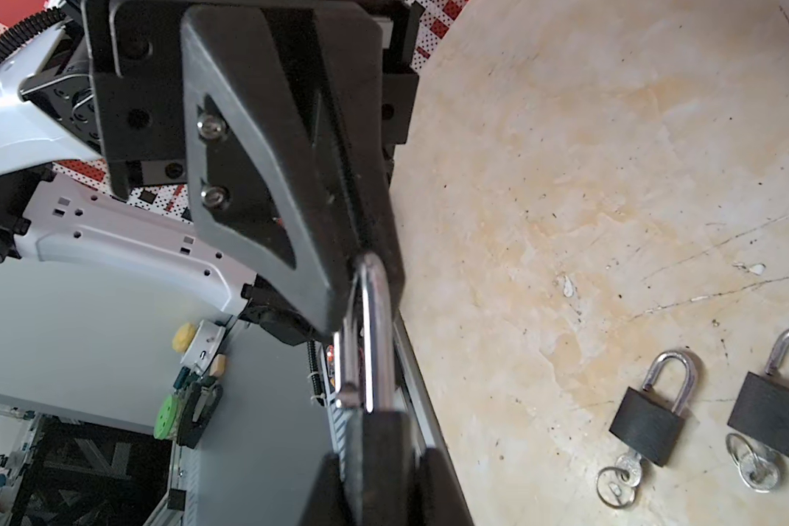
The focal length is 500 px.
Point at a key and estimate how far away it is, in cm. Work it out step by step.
Pixel: (625, 466)
Edge pixels: (609, 506), (629, 451)
Apparent size = √((629 - 609)² + (506 - 451)²) = 59 px
Physical size ≈ 3.3 cm
Depth = focal length × physical size / apparent size = 500 × 3.3 / 59 = 28.0 cm
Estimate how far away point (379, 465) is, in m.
0.078
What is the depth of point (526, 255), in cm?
41.3
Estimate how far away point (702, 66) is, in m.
0.350
